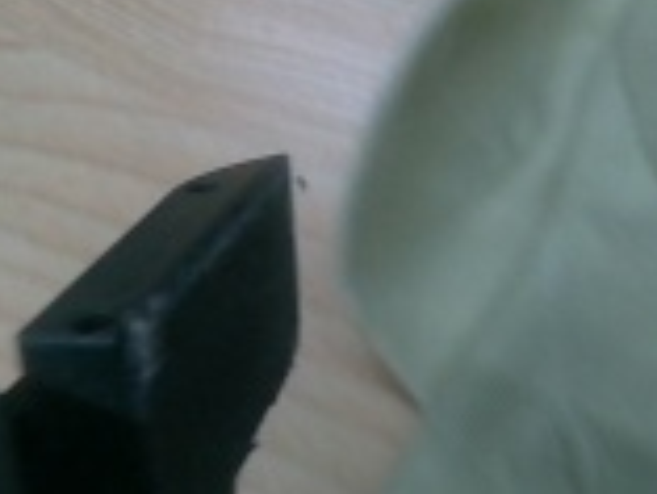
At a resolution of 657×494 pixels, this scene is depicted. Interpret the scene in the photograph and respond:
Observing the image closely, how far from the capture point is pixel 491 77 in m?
0.150

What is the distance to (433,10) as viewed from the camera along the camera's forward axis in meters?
0.163

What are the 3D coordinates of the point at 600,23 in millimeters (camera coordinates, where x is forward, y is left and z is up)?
(149, -47, 39)

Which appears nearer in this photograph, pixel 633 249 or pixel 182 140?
pixel 633 249

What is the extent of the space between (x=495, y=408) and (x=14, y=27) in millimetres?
120

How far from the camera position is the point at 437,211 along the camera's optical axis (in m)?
0.146

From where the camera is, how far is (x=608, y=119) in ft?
0.461

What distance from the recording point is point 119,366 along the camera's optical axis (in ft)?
0.222

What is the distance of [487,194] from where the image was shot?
5.72 inches

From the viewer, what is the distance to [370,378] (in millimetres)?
143

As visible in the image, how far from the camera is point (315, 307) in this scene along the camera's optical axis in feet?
0.490

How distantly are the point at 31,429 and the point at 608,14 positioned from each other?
0.117 m

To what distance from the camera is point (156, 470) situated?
0.069 m

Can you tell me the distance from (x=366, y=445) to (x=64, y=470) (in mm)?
74

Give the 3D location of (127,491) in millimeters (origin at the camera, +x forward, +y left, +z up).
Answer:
(70, 13, -17)

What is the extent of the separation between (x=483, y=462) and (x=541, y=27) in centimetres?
7.2

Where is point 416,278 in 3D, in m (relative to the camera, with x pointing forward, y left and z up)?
(0.144, -0.014, -0.005)

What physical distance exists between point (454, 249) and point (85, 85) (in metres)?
0.078

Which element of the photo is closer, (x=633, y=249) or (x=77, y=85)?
(x=633, y=249)
